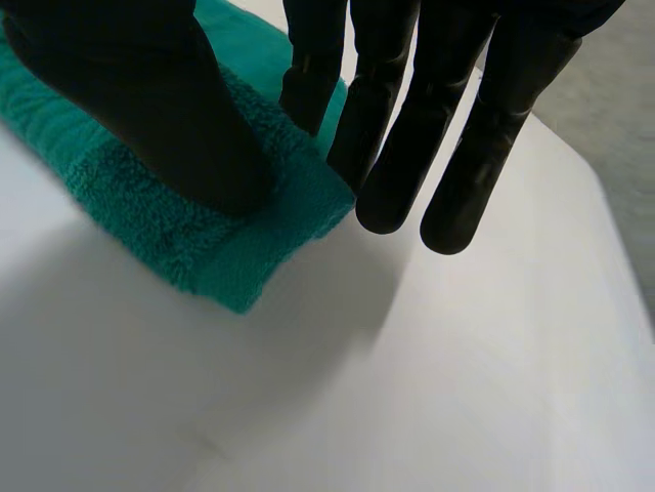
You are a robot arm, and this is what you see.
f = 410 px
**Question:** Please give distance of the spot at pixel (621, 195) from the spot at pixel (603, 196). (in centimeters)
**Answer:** Approximately 12.8 centimeters

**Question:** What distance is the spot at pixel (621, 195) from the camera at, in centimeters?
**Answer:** Approximately 61.7 centimeters

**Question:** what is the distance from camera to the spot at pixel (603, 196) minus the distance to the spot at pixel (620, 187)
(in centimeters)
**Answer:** Approximately -8.4 centimeters

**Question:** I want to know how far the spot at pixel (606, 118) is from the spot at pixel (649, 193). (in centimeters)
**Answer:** Approximately 13.6 centimeters

